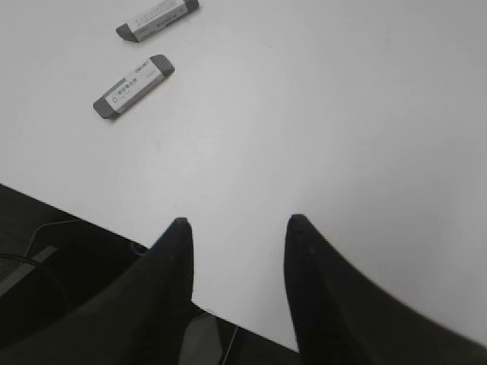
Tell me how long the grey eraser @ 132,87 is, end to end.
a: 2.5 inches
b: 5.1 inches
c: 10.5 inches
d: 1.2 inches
a
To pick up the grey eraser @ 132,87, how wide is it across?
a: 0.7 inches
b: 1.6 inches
a
